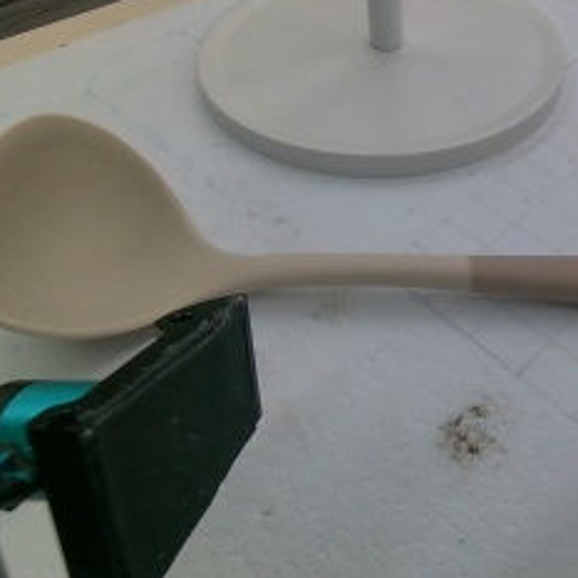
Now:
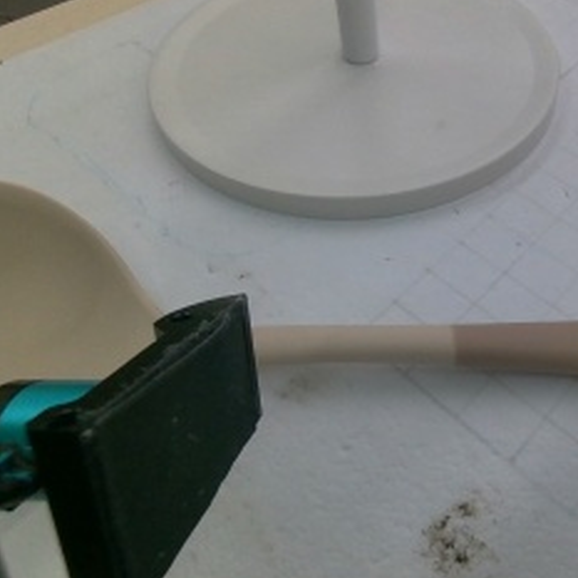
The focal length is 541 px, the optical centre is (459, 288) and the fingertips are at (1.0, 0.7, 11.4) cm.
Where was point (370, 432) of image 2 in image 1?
[393, 347]
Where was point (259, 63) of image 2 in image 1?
[295, 48]
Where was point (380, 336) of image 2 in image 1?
[403, 262]
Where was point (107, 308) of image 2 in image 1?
[164, 243]
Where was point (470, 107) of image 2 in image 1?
[484, 88]
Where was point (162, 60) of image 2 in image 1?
[208, 44]
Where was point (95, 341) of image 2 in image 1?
[153, 269]
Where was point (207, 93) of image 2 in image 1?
[249, 70]
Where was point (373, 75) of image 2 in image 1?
[397, 60]
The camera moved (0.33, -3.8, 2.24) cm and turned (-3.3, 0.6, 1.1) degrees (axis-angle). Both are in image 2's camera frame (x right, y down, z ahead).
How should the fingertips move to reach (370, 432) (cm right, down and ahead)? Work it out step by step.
Same point in image 1: (393, 347)
Lens distortion: small
Without the rotation = (393, 347) rotated by (3.3, -0.6, -1.1) degrees = (388, 317)
Parallax in y = 317 - 432 = -115 px
Pixels from centre = 317 - 288 = 29 px
Depth = (focal length * move down - pixels from centre * move ahead) / parallax = (541 * (-3.8) - 29 * 2.24) / (-115) = (-2055.8 - 64.96) / (-115) = -2120.76 / (-115) = 18.4 cm
Right of the camera = (x - centre x) * depth / focal length = (370 - 459) * 18.4 / 541 = -3.0 cm
Down from the camera = (y - centre y) * depth / focal length = (432 - 288) * 18.4 / 541 = 4.9 cm
Offset = (right, down, depth) - fingertips = (-3.0, 4.9, 18.4) - (1.0, 0.7, 11.4) = (-4.0, 4.2, 7.0) cm
Between the fingers? no
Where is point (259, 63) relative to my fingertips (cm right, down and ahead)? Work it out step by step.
Same point in image 1: (295, 48)
Lens distortion: small
Without the rotation = (295, 48) rotated by (3.3, -0.6, -1.1) degrees = (279, 12)
Parallax in y = 12 - 63 = -51 px
Pixels from centre = 12 - 288 = -276 px
Depth = (focal length * move down - pixels from centre * move ahead) / parallax = (541 * (-3.8) - (-276) * 2.24) / (-51) = (-2055.8 - (-618.24)) / (-51) = -1437.56 / (-51) = 28.2 cm
Right of the camera = (x - centre x) * depth / focal length = (259 - 459) * 28.2 / 541 = -10.4 cm
Down from the camera = (y - centre y) * depth / focal length = (63 - 288) * 28.2 / 541 = -11.7 cm
Offset = (right, down, depth) - fingertips = (-10.4, -11.7, 28.2) - (1.0, 0.7, 11.4) = (-11.4, -12.4, 16.8) cm
Between the fingers? no
